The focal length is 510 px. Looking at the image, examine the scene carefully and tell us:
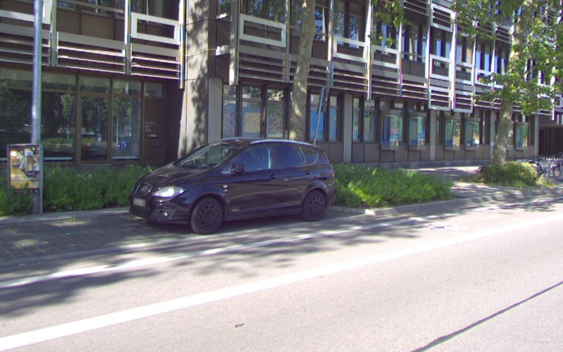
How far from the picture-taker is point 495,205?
1351cm

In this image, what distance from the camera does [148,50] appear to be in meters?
17.1

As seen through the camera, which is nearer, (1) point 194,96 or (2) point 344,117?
(1) point 194,96

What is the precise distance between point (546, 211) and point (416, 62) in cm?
1527

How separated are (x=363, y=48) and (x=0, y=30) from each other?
15.1 meters

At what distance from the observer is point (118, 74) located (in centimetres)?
1741

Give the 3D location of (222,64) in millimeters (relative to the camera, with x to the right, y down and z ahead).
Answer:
(-2070, -3780, 17488)

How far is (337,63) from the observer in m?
20.3

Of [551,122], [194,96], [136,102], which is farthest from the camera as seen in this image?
[551,122]

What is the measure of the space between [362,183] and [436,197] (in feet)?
8.63

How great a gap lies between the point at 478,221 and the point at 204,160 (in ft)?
18.6

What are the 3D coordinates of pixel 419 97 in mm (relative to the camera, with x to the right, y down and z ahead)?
(7156, -3971, 26680)

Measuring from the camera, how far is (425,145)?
87.2 feet

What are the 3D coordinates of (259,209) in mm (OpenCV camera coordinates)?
(-394, 577, 9166)

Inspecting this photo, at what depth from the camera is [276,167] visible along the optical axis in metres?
9.43

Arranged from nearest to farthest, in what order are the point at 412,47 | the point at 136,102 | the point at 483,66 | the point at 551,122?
the point at 136,102 → the point at 412,47 → the point at 483,66 → the point at 551,122

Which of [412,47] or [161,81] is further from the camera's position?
[412,47]

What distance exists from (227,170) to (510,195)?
11080 mm

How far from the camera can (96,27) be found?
1670 cm

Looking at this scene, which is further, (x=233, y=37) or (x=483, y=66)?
(x=483, y=66)

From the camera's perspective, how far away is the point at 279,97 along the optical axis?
67.3 ft

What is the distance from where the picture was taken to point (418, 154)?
88.4 ft

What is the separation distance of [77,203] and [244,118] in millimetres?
9725
